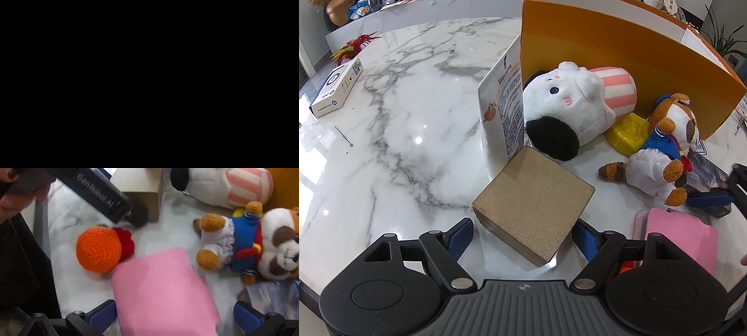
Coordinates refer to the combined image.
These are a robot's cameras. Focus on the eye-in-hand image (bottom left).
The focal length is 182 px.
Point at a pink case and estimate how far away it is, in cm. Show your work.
Pixel: (164, 297)
Endpoints: (117, 314), (213, 298)
Apparent size = sqrt((213 - 117)**2 + (314 - 298)**2) = 97 px
Physical size ~ 7.5 cm
Distance = focal length * physical size / apparent size = 182 * 7.5 / 97 = 14.1 cm
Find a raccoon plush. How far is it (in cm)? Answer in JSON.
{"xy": [259, 243], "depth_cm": 14.0}
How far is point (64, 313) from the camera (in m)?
0.14
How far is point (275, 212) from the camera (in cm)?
13.6
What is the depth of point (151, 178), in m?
0.18
